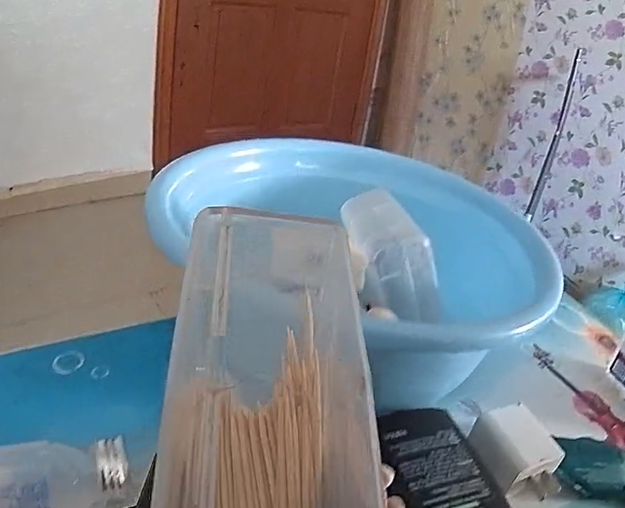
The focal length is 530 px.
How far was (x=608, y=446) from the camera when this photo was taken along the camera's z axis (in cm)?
28.8

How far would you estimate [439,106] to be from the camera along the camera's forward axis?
74.31 inches

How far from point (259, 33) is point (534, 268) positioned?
1.591 meters

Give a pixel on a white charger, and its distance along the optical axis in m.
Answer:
[514, 454], 0.247 m

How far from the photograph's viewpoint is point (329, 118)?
2016 mm

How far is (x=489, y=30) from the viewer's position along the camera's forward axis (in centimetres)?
163.1

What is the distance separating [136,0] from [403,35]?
0.979 m

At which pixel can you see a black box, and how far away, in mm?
(450,470), 232 mm

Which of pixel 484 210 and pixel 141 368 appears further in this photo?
pixel 484 210

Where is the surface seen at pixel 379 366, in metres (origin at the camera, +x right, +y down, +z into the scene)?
(0.031, 0.051, 0.237)

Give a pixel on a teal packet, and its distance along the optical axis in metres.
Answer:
(602,461), 0.268 metres

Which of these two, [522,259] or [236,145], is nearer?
[522,259]

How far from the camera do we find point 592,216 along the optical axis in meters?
1.442

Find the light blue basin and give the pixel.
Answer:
(491, 308)

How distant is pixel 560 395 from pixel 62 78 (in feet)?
4.993

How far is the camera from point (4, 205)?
1431mm

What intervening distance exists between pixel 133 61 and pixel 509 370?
4.884 feet

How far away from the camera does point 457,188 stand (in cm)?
39.1

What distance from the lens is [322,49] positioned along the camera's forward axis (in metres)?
1.836

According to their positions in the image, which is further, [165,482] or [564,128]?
[564,128]

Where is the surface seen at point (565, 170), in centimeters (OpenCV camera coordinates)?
(79.5, -28.1, 149.6)
